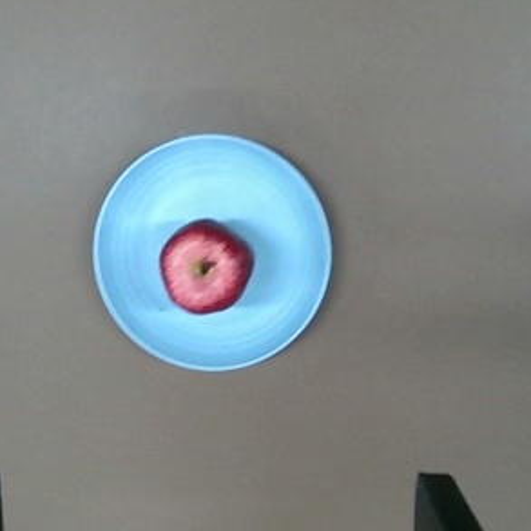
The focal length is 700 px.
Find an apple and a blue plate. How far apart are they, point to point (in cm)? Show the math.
Apple: at (207, 263), depth ~ 53.0 cm
Blue plate: at (223, 178), depth ~ 59.6 cm
Difference across the image ~ 7.1 cm
Depth difference = 59.6 - 53.0 = 6.6 cm
Distance = sqrt(difference across the image**2 + depth difference**2) = sqrt(7.1**2 + 6.6**2) = 9.7 cm
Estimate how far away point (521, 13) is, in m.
0.569
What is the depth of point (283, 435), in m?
0.630
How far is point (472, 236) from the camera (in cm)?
59.6
